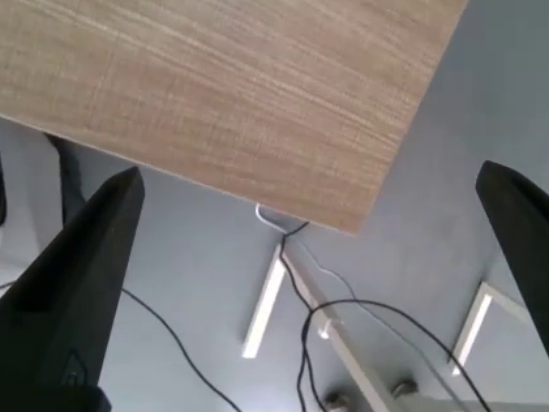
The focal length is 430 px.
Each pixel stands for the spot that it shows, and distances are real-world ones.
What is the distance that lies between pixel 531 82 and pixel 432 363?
0.90 meters

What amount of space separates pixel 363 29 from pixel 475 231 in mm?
1155

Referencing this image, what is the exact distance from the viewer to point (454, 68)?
1.09 m

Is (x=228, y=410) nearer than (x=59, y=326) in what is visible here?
No

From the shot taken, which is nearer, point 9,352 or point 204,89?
point 9,352

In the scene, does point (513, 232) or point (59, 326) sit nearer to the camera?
point (59, 326)

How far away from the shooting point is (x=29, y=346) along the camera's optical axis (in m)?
0.07

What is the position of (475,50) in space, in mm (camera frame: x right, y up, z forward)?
(521, 406, 1090)

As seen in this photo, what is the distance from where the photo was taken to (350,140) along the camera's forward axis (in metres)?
0.29

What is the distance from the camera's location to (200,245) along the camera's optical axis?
1044 millimetres

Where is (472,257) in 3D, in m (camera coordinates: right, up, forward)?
(0.605, -0.156, 1.296)

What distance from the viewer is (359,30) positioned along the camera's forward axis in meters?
0.27

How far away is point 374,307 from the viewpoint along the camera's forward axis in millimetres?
1239

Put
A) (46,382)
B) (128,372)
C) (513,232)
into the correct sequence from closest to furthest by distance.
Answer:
(46,382), (513,232), (128,372)

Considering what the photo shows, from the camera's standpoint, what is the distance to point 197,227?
1.03m

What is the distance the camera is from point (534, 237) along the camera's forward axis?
96 mm

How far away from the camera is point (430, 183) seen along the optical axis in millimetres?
1175

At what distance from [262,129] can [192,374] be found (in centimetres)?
102.2

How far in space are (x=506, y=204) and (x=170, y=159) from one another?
0.656 ft

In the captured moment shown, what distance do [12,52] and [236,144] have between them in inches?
5.15

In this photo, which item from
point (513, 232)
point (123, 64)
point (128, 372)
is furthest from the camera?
point (128, 372)

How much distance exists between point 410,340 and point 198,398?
65.6 cm

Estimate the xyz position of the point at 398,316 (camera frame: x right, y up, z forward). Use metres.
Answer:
(0.370, -0.327, 1.273)
